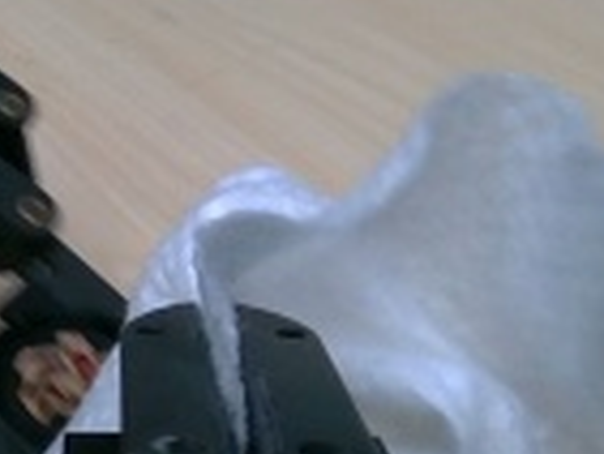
**Question:** How far is the surface at x=233, y=19 from where the picture was taken? In centimeters, please. Tell me briefly.
**Answer:** Estimated at 37.0 centimetres.

**Question:** What's the distance from my viewpoint to the surface at x=272, y=2? In centimeters, please. Tell me briefly.
**Answer:** Its depth is about 38.2 centimetres.

**Question:** whats closer to the camera the surface at x=164, y=62 or the surface at x=44, y=370
Tell me briefly.
**Answer:** It looks like the surface at x=44, y=370 is nearer.

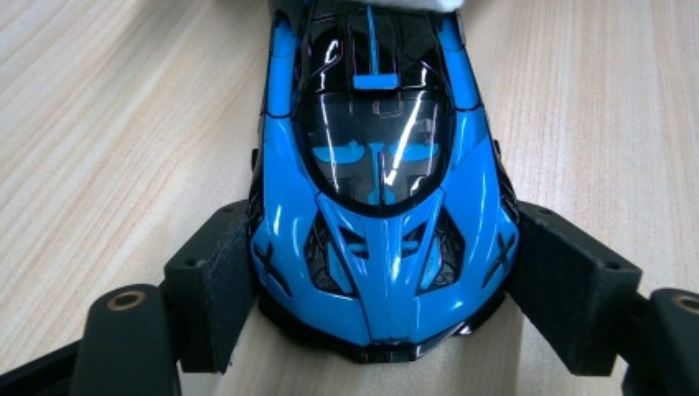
**Question:** How far is the surface at x=320, y=289 from where the picture was taken? In centimeters, please. Tell me briefly.
**Answer:** Estimated at 7.5 centimetres.

**Question:** What's the distance from my viewpoint to the surface at x=61, y=37? In centimeters, please. Tell me briefly.
**Answer:** Its depth is about 15.2 centimetres.

**Question:** whats closer to the camera the surface at x=218, y=33 or the surface at x=231, y=368
Tell me briefly.
**Answer:** It looks like the surface at x=231, y=368 is nearer.

